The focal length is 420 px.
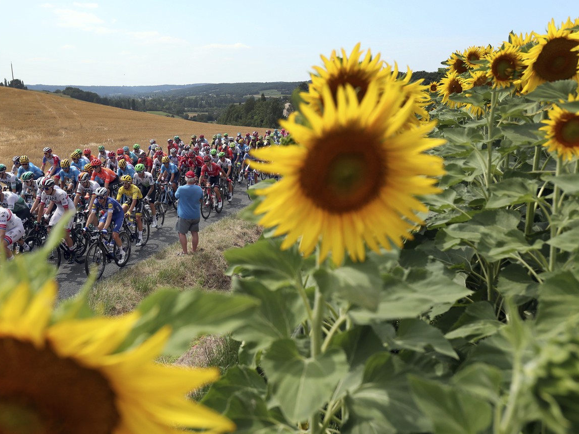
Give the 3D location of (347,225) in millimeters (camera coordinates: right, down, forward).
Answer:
(192, 29, 1430)

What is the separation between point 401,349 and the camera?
6.65ft

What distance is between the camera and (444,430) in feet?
3.37

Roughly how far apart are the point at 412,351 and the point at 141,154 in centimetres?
1887

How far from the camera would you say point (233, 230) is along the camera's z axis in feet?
46.8

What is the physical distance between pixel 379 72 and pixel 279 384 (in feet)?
4.33

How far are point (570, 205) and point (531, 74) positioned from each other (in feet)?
4.90

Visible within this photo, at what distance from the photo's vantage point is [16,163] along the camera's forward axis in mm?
15817

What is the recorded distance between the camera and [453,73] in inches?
227

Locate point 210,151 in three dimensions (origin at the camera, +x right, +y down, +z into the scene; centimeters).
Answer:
(-382, -315, 2033)

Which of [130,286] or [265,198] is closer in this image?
[265,198]

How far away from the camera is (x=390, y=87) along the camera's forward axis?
1.41 meters

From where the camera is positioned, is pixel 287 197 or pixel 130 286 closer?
pixel 287 197

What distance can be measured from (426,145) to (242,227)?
13536 millimetres

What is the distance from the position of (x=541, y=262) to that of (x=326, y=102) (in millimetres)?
1527

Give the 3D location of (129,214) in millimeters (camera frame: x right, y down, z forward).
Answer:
(-4903, -71, 12768)

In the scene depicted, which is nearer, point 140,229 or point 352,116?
point 352,116

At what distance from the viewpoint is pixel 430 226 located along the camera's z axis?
2.32 metres

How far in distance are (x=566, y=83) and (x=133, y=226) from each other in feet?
41.5

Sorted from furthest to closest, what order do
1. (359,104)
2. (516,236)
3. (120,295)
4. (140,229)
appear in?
1. (140,229)
2. (120,295)
3. (516,236)
4. (359,104)

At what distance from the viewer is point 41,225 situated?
11.6 metres

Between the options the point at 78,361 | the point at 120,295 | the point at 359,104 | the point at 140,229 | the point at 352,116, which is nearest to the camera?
the point at 78,361

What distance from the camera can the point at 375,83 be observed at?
1.45 metres
